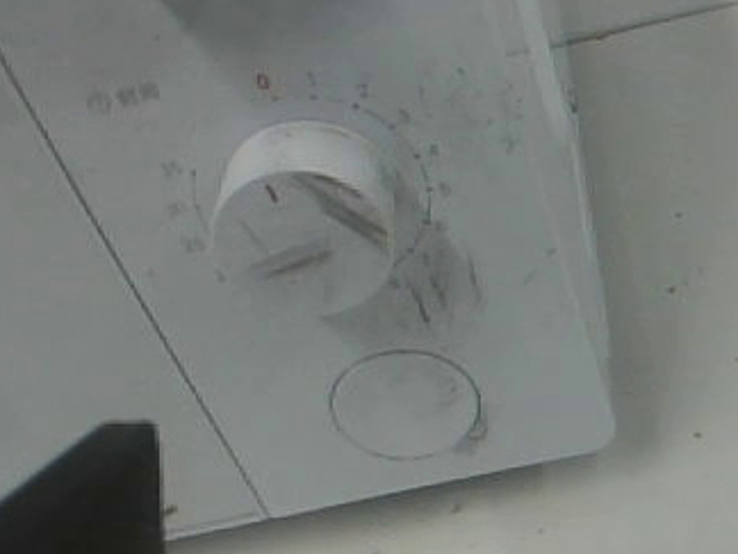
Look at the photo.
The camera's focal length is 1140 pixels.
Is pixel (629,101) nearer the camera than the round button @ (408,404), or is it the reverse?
The round button @ (408,404)
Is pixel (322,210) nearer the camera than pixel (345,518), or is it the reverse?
Pixel (322,210)
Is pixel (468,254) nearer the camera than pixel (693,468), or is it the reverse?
Pixel (468,254)
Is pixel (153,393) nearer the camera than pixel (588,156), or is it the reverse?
Pixel (153,393)
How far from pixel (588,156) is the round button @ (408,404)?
17.8cm
